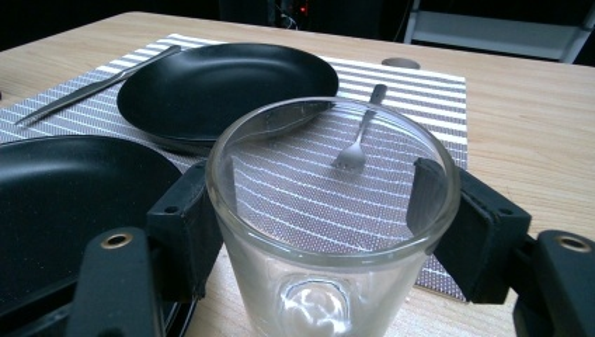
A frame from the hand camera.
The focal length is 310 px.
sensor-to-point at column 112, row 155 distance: 21 centimeters
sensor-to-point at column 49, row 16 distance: 107 centimeters
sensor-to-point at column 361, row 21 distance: 157 centimeters
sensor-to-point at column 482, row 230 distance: 7 centimeters
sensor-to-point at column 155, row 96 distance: 31 centimeters
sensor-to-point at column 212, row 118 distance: 28 centimeters
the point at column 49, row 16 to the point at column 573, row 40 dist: 214 centimeters
